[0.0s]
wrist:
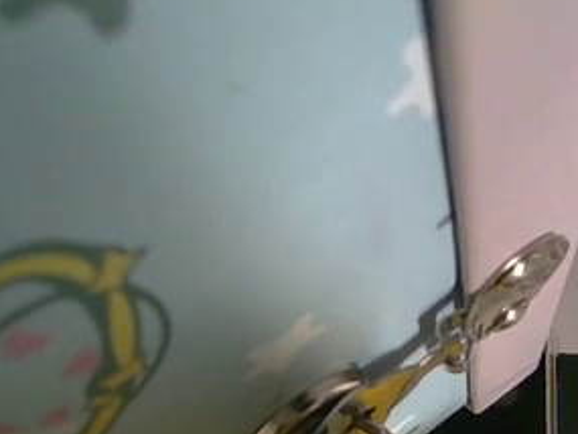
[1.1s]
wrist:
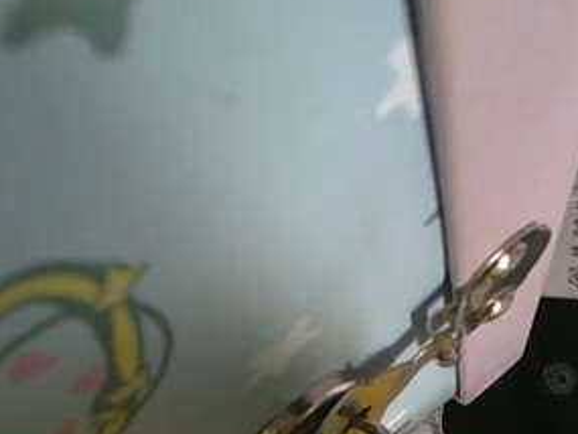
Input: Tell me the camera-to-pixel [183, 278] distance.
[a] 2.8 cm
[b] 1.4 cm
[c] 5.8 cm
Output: [c]
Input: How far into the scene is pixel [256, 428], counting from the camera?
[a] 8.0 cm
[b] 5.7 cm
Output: [a]
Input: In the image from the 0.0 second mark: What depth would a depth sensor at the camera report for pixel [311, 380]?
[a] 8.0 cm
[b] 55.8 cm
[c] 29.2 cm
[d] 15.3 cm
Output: [a]
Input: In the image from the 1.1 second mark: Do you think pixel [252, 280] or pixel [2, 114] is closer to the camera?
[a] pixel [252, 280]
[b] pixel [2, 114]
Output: [b]
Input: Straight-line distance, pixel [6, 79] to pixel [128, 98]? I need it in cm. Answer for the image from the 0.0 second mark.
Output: 0.7 cm.
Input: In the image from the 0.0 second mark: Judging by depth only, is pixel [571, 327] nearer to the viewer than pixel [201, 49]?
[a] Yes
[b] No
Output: [b]
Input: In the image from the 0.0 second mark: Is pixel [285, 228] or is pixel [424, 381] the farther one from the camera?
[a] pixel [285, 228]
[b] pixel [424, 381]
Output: [b]
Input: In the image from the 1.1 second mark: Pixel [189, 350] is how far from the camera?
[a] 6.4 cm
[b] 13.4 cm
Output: [a]
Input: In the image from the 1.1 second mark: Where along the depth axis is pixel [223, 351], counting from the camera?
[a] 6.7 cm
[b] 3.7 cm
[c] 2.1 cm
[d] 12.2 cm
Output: [a]
